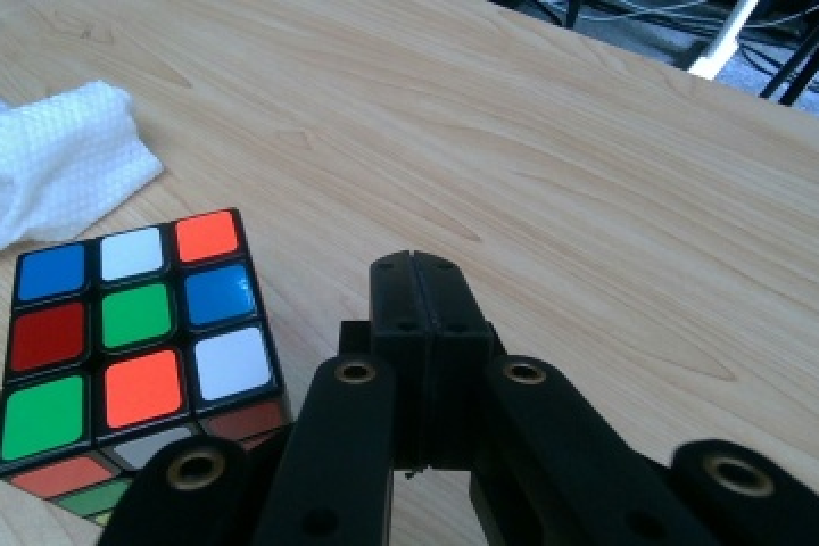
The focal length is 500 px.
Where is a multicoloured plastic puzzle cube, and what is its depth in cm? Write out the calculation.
Position in the image: (142, 360)
Endpoints: (2, 401), (272, 341)
Apparent span = √((272 − 2)² + (401 − 341)²) = 277 px
Real span ≈ 5.3 cm
Distance = focal length × real span ÷ apparent span = 500 × 5.3 ÷ 277 = 9.6 cm
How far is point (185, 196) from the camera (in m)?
0.21
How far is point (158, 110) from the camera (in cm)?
25.3
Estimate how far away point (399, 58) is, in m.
0.29
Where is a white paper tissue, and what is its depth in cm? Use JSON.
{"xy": [7, 176], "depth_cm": 17.9}
